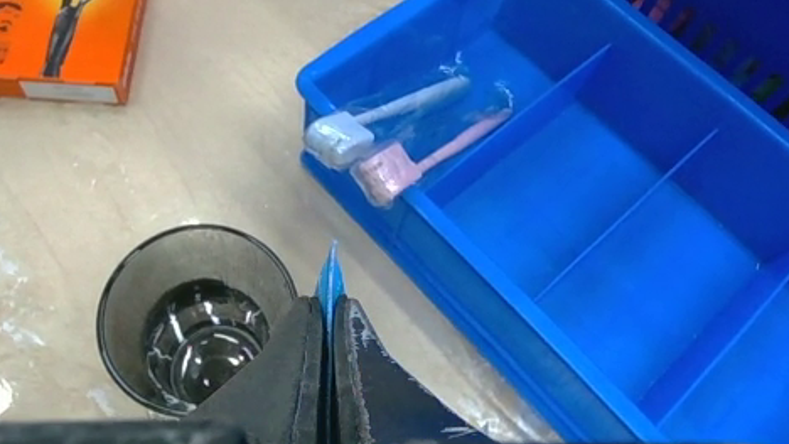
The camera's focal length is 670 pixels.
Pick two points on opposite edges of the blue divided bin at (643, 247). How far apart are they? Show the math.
Real size ~ 20.9 cm
Edge pixels: (521, 392), (753, 102)
Size in the image = sqrt((753 - 521)**2 + (392 - 102)**2) = 371 px
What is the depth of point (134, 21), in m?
0.45
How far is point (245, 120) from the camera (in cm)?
44.6
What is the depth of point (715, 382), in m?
0.39
